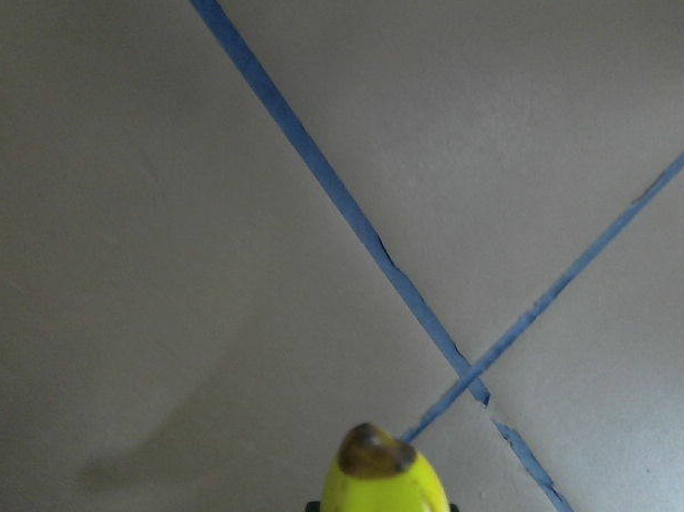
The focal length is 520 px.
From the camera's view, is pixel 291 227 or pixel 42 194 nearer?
pixel 42 194

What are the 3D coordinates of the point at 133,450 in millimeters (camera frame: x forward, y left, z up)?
(257, 102, -95)

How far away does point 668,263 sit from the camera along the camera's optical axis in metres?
0.374

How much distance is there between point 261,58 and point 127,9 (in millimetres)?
58

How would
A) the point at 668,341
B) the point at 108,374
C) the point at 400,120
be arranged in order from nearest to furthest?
the point at 108,374
the point at 400,120
the point at 668,341

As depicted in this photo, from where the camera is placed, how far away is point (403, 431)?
1.038ft

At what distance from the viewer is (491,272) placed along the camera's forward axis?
12.43 inches

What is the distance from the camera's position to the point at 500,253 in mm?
315

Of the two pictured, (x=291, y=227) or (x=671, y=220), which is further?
(x=671, y=220)

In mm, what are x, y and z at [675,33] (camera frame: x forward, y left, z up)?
(331, -214, 143)

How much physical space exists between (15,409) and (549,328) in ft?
0.997

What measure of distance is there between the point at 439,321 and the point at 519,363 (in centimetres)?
7.3

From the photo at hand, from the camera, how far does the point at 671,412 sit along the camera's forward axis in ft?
1.354

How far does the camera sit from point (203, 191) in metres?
0.244

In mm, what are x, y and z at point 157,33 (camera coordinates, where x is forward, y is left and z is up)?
(223, 78, 95)

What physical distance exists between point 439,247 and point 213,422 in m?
0.154

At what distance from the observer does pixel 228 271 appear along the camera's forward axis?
25.6 cm

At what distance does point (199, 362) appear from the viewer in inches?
10.22

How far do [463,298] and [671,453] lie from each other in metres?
0.265

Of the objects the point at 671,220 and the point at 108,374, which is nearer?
the point at 108,374

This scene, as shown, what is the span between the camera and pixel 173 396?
10.18 inches

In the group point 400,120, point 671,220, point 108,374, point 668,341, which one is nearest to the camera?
point 108,374

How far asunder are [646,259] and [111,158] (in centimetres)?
34.6
